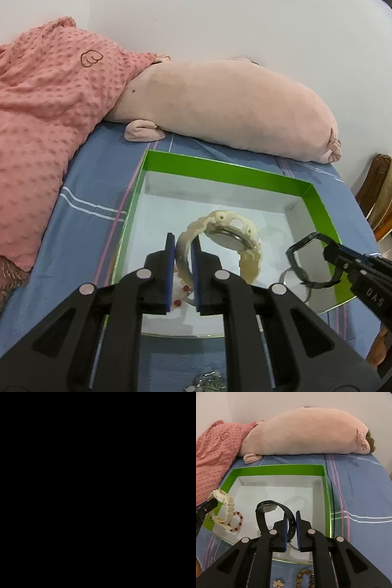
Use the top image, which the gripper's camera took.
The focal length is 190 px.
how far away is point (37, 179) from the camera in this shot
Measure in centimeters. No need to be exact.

17 cm

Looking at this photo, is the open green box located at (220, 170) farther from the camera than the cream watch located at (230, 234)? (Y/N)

Y

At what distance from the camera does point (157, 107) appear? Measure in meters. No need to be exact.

0.35 m

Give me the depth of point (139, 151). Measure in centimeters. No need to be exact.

35 cm

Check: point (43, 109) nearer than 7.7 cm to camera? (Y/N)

N

